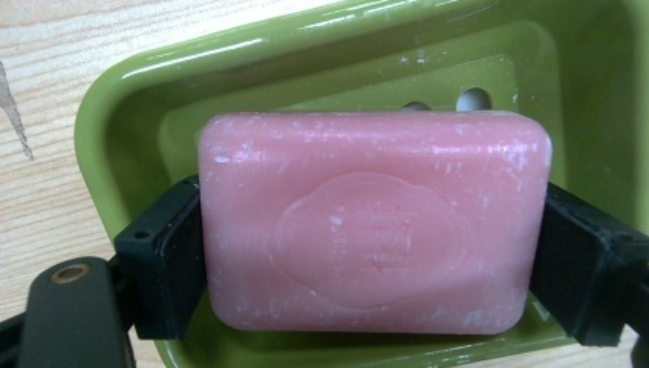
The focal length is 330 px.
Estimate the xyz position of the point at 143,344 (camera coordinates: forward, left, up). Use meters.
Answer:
(0.127, 0.070, -0.061)

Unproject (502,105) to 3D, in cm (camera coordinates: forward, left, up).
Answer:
(9.6, -5.2, 2.3)

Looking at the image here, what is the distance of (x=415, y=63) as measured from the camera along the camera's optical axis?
91 mm

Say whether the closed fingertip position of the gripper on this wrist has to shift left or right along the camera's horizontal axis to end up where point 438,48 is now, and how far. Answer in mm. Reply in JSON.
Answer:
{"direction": "right", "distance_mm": 21}

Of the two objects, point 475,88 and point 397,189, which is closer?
point 397,189

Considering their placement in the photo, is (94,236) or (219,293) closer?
(219,293)

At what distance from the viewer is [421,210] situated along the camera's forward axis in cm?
6.9

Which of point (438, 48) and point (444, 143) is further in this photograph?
point (438, 48)

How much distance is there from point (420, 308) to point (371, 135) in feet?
0.133

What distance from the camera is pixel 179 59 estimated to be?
0.066 meters

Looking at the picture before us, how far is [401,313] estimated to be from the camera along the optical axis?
75 mm

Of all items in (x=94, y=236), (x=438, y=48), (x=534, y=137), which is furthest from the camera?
(x=94, y=236)

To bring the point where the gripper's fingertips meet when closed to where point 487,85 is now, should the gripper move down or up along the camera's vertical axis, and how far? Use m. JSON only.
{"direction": "up", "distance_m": 0.030}

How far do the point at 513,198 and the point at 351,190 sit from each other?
32 mm

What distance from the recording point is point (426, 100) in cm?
9.6

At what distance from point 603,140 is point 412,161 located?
52 mm

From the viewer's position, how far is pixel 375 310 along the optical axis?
0.074 metres

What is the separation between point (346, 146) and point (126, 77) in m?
0.046

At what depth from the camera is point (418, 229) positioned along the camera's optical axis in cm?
7.1

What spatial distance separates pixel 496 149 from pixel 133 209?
0.079 metres

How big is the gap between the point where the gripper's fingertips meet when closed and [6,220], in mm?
124

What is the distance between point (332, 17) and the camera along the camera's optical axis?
0.209ft

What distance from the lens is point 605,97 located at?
0.076m

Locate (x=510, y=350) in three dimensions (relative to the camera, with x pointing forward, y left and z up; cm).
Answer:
(8.0, -4.5, -4.0)

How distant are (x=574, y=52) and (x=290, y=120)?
2.83 inches

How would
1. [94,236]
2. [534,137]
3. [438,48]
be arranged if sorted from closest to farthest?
1. [534,137]
2. [438,48]
3. [94,236]

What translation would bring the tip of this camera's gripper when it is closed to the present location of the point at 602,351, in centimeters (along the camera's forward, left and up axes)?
(0.8, -9.1, -5.9)
